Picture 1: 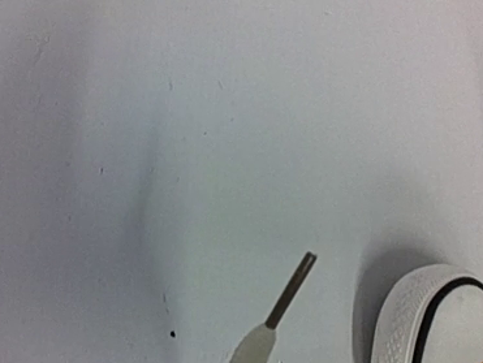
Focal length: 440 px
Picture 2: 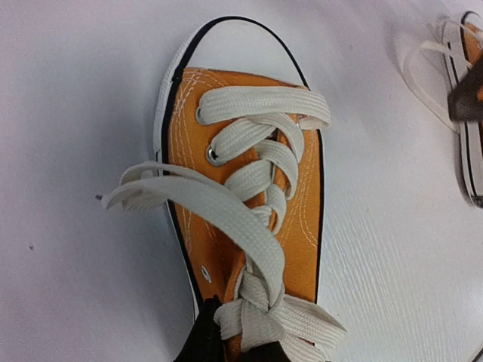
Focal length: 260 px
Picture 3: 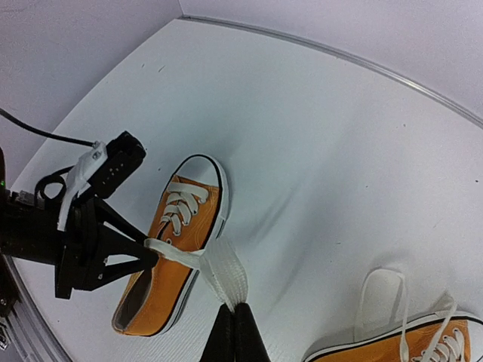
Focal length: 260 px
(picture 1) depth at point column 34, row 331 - 0.17 meters
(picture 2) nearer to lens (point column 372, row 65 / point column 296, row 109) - point column 296, row 109
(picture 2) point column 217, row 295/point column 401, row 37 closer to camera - point column 217, row 295
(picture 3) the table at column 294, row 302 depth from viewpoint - 0.28 meters
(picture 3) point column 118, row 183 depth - 0.20 meters
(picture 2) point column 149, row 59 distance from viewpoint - 0.16 meters
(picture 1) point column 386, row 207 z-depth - 0.23 meters
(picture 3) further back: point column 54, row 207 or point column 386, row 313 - point column 386, row 313
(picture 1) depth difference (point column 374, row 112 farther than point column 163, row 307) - 0.05 meters
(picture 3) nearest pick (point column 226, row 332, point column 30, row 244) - point column 226, row 332
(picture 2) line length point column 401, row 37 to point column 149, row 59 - 0.23 meters
